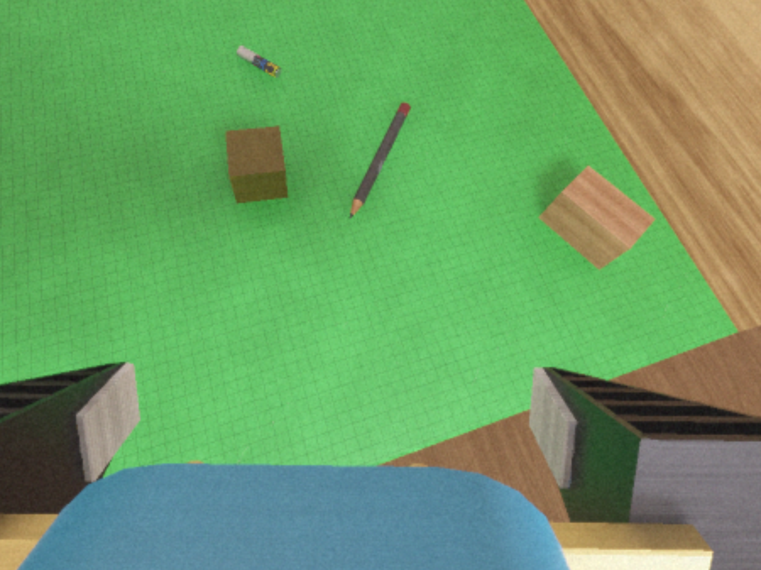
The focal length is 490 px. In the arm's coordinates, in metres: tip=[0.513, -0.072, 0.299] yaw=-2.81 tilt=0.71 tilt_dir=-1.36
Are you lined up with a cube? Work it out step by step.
Cube: at (256, 164)
Spot straight below the gripper: (320, 438)
Gap right in the picture ≈ -0.058 m
Gap up in the picture ≈ 0.181 m
Picture right, in the arm's axes = (cos(yaw), sin(yaw)) = (cos(-2.81), sin(-2.81)) = (-0.946, -0.326)
Picture up, in the arm's axes = (-sin(yaw), cos(yaw)) = (0.326, -0.946)
Move = gap right * picture right + gap up * picture up = -0.058 * (-0.946, -0.326) + 0.181 * (0.326, -0.946) = (0.114, -0.152) m
Goal = tip + move = (0.513, -0.072) + (0.114, -0.152) = (0.627, -0.224) m
Length of the move = sqrt(0.114^2 + (-0.152)^2) = 0.190 m
Lined up (within 0.02 m)? 0.190 >= 0.02, so no
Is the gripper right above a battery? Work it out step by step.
Battery: at (259, 61)
Spot straight below the gripper: (320, 438)
Gap right in the picture ≈ -0.073 m
Gap up in the picture ≈ 0.311 m
Picture right, in the arm's axes = (cos(yaw), sin(yaw)) = (cos(-2.81), sin(-2.81)) = (-0.946, -0.326)
Picture up, in the arm's axes = (-sin(yaw), cos(yaw)) = (0.326, -0.946)
Move = gap right * picture right + gap up * picture up = -0.073 * (-0.946, -0.326) + 0.311 * (0.326, -0.946) = (0.170, -0.270) m
Goal = tip + move = (0.513, -0.072) + (0.170, -0.270) = (0.683, -0.342) m
Length of the move = sqrt(0.170^2 + (-0.270)^2) = 0.319 m
Lined up (within 0.02 m)? 0.319 >= 0.02, so no
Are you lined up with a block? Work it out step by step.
Block: at (596, 219)
Spot straight below the gripper: (320, 438)
Gap right in the picture ≈ 0.194 m
Gap up in the picture ≈ 0.150 m
Picture right, in the arm's axes = (cos(yaw), sin(yaw)) = (cos(-2.81), sin(-2.81)) = (-0.946, -0.326)
Picture up, in the arm's axes = (-sin(yaw), cos(yaw)) = (0.326, -0.946)
Move = gap right * picture right + gap up * picture up = 0.194 * (-0.946, -0.326) + 0.150 * (0.326, -0.946) = (-0.135, -0.205) m
Goal = tip + move = (0.513, -0.072) + (-0.135, -0.205) = (0.378, -0.277) m
Length of the move = sqrt((-0.135)^2 + (-0.205)^2) = 0.245 m
Lined up (within 0.02 m)? 0.245 >= 0.02, so no
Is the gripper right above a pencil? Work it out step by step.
Pencil: at (379, 158)
Spot straight below the gripper: (320, 438)
Gap right in the picture ≈ 0.037 m
Gap up in the picture ≈ 0.215 m
Picture right, in the arm's axes = (cos(yaw), sin(yaw)) = (cos(-2.81), sin(-2.81)) = (-0.946, -0.326)
Picture up, in the arm's axes = (-sin(yaw), cos(yaw)) = (0.326, -0.946)
Move = gap right * picture right + gap up * picture up = 0.037 * (-0.946, -0.326) + 0.215 * (0.326, -0.946) = (0.035, -0.215) m
Goal = tip + move = (0.513, -0.072) + (0.035, -0.215) = (0.548, -0.287) m
Length of the move = sqrt(0.035^2 + (-0.215)^2) = 0.218 m
Lined up (within 0.02 m)? 0.218 >= 0.02, so no
